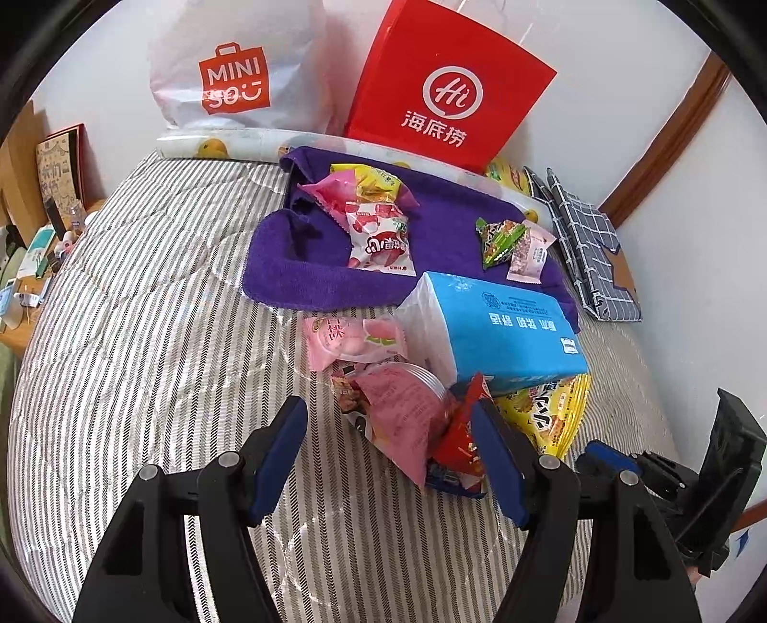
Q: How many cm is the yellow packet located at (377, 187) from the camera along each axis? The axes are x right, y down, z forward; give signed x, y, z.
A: (-1.2, -12.7, 24.8)
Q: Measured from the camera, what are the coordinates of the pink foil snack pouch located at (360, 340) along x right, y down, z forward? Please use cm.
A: (-1.9, 0.9, 19.1)
